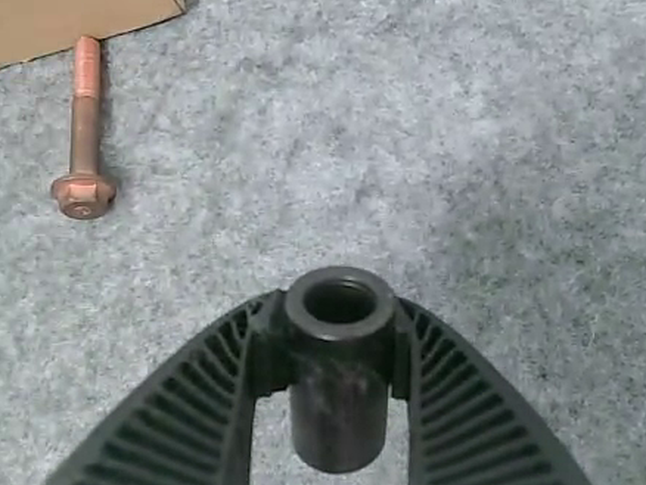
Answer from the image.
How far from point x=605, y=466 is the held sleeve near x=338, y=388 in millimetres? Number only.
111
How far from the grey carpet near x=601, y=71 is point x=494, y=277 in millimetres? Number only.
83
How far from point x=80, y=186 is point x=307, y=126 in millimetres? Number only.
80
